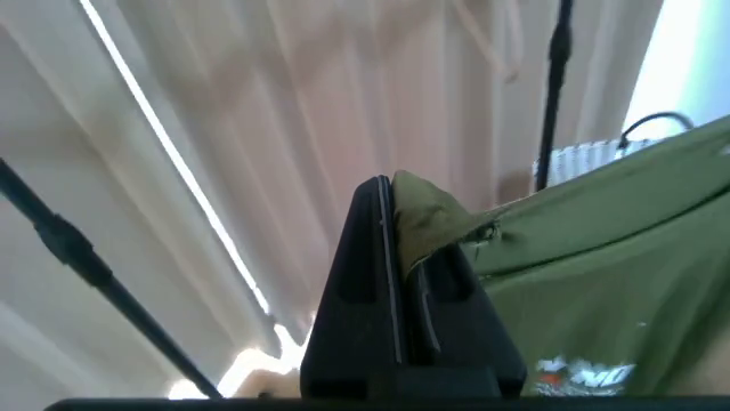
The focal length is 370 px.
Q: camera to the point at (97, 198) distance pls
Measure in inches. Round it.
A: 27
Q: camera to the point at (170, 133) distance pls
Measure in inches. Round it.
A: 26
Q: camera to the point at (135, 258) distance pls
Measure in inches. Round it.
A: 30
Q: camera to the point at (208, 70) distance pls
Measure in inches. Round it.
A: 26
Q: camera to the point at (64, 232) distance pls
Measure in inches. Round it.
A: 15
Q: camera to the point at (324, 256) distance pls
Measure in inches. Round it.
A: 39
